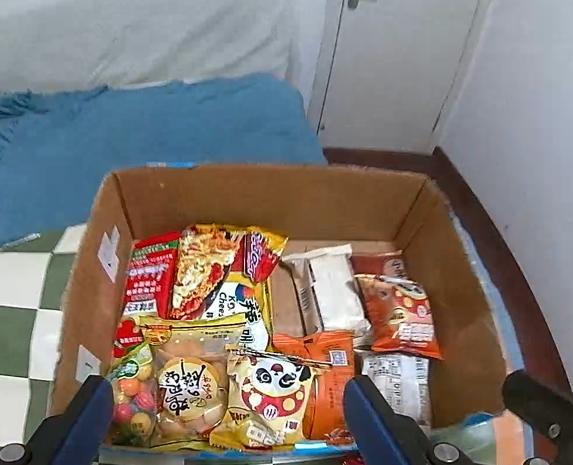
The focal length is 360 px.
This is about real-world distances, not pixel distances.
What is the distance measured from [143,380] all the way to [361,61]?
6.121ft

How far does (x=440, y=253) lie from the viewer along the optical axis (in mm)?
350

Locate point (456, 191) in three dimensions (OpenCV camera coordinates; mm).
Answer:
(1067, -283, 2062)

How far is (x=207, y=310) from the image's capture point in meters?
0.313

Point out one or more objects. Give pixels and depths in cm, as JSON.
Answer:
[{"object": "cardboard box", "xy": [265, 194], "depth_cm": 36.5}, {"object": "white door", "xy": [406, 2], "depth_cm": 148.0}, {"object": "panda-printed bag", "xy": [271, 393], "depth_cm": 25.2}, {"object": "blue bedspread", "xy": [141, 130], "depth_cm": 114.9}]

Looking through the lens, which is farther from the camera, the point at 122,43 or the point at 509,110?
the point at 509,110

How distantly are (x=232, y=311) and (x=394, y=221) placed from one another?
0.220 m

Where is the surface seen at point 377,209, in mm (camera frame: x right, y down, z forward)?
(103, -28, 398)

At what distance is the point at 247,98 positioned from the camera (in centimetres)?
136.1

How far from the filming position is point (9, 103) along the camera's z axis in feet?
3.806

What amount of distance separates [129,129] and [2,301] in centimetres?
99.9

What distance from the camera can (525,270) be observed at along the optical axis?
5.276 feet

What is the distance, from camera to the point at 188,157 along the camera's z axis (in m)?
1.078

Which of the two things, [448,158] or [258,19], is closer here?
[258,19]

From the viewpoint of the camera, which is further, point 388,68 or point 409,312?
point 388,68

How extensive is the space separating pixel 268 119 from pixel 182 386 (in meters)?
1.157

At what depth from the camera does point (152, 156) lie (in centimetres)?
106.1

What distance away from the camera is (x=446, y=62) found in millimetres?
1793
